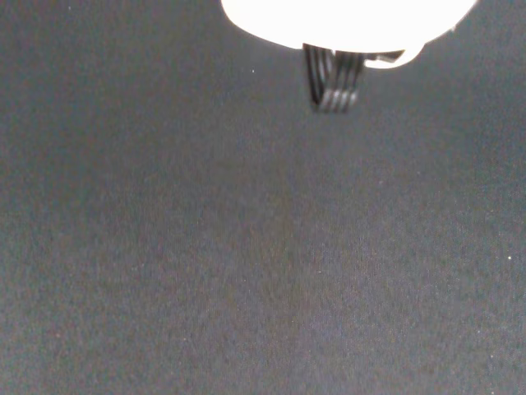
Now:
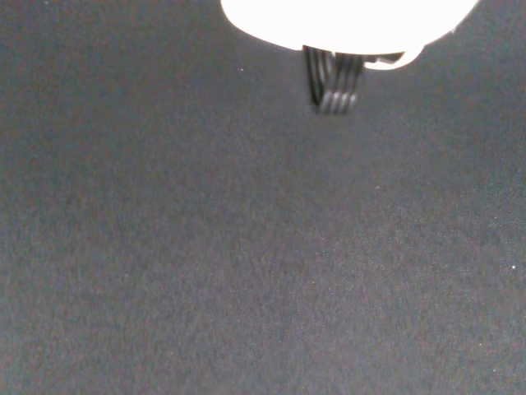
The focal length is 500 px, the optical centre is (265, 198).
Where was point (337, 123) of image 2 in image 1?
[343, 121]
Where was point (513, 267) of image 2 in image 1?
[509, 257]
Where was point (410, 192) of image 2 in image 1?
[411, 187]
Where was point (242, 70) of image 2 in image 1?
[253, 71]
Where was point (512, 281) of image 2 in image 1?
[508, 271]
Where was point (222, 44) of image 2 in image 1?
[234, 47]
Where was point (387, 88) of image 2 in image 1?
[390, 88]
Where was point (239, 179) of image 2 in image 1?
[250, 174]
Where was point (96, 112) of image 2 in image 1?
[115, 110]
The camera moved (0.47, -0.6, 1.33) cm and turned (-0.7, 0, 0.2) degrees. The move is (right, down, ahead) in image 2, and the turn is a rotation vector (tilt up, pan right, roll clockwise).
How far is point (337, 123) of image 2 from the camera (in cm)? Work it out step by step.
In image 1: (343, 121)
Lens distortion: small
With the camera's turn undone = (343, 121) rotated by (0.7, 0, -0.2) degrees = (343, 114)
Shift in y = 114 - 123 = -9 px, too small to triangulate
Depth by eye ≈ 22.5 cm
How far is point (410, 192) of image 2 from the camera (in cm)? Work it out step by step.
In image 1: (411, 187)
Lens distortion: small
With the camera's turn undone = (411, 187) rotated by (0.7, 0, -0.2) degrees = (411, 180)
Shift in y = 180 - 192 = -12 px
Pixels from centre = 180 - 198 = -18 px
Depth = (focal length * move down - pixels from centre * move ahead) / shift = (500 * (-0.6) - (-18) * 1.33) / (-12) = (-300 - (-23.94)) / (-12) = -276.06 / (-12) = 23.0 cm
